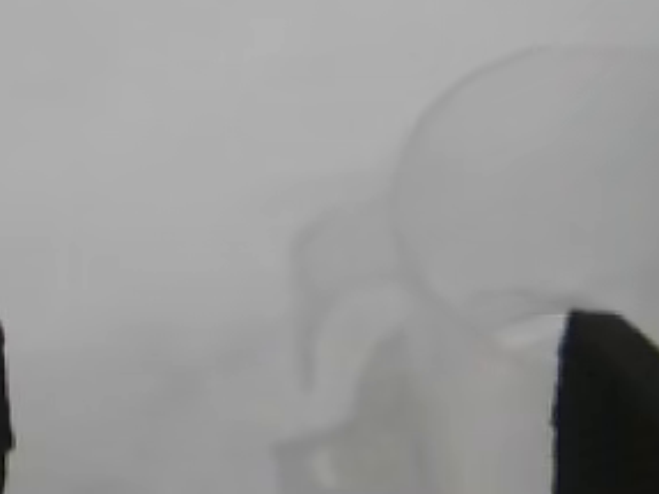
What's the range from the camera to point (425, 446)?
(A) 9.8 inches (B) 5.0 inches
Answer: A
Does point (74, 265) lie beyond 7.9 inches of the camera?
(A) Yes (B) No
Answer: A
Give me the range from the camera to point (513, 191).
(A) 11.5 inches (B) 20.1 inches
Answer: A
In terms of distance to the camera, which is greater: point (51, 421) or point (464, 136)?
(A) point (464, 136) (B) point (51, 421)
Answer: A
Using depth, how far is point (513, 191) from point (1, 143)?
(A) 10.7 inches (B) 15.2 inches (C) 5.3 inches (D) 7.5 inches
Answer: C
